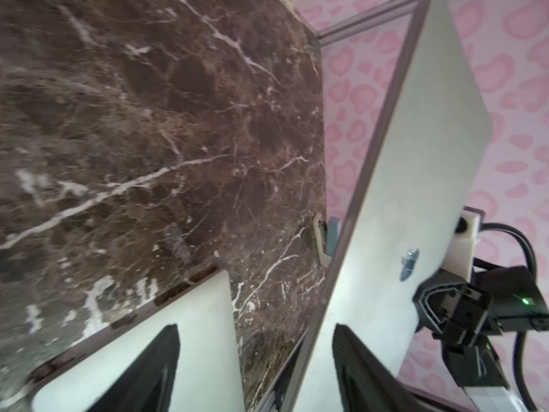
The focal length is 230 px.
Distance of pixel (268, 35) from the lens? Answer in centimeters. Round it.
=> 43 cm
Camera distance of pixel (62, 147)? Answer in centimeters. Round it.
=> 17 cm
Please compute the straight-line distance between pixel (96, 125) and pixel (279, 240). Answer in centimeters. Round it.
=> 36 cm
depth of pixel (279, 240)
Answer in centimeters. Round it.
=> 48 cm
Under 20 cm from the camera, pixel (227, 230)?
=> no
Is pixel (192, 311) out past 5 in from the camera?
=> yes
